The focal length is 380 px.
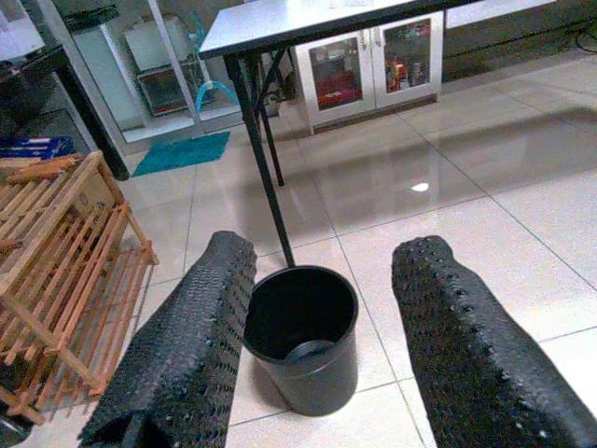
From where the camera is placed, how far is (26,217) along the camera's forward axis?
0.891 m

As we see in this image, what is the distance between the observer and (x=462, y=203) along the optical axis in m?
1.311

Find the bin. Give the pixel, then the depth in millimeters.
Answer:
(303, 337), 973 millimeters

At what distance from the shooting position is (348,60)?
179.2cm

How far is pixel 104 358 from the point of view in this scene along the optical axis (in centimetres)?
104.8

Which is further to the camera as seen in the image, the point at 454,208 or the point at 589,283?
the point at 454,208

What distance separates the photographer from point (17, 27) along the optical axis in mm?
1431

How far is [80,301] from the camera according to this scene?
932 mm

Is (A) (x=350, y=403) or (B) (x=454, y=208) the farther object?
(B) (x=454, y=208)

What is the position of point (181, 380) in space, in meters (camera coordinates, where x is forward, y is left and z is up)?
(0.058, 0.018, -0.025)

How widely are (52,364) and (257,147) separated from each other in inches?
32.66

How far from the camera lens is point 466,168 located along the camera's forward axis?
4.806 feet

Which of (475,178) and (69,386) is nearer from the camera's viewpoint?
(69,386)

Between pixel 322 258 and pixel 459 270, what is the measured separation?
45.95 inches

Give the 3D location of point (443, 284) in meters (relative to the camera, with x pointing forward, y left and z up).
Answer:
(0.075, -0.029, -0.013)

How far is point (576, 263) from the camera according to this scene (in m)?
1.025

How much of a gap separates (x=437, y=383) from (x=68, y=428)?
1.157m

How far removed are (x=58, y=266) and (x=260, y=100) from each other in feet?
2.440
